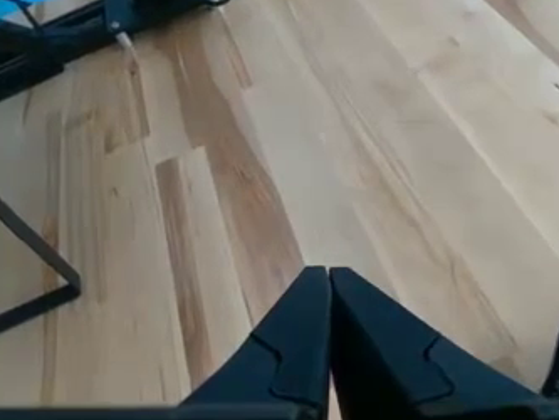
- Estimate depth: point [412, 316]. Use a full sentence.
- Point [412, 316] has a depth from the camera of 8.1 centimeters.
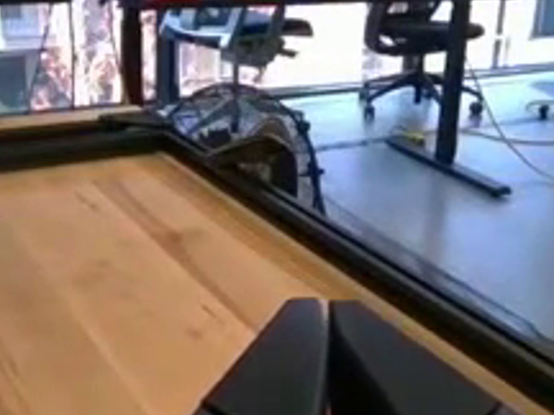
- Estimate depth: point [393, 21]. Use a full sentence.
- Point [393, 21] has a depth from the camera of 363.2 centimeters.
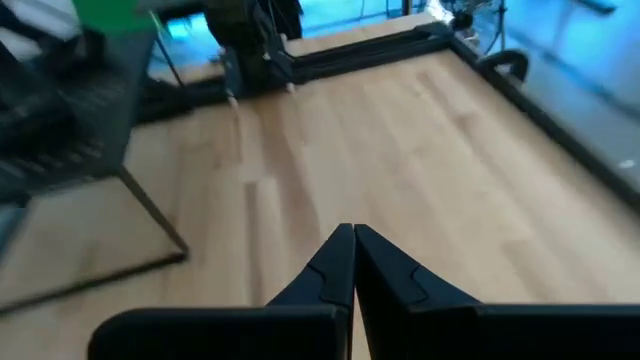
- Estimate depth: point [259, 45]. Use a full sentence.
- Point [259, 45] has a depth from the camera of 55.4 centimeters.
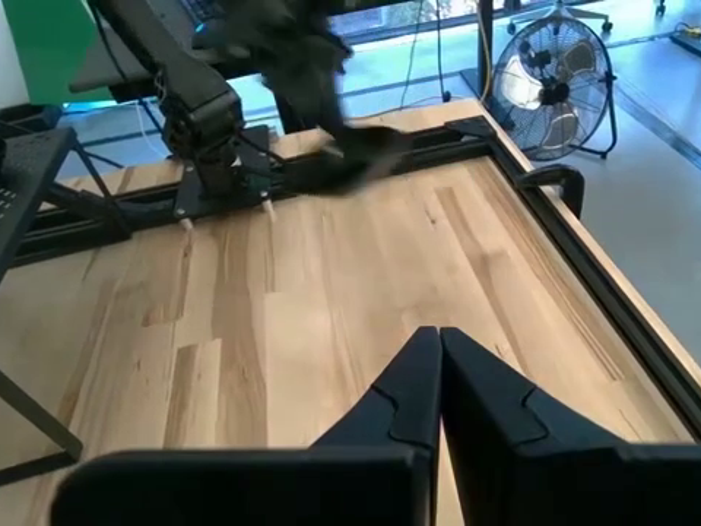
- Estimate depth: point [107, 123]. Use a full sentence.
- Point [107, 123] has a depth from the camera of 305.7 centimeters.
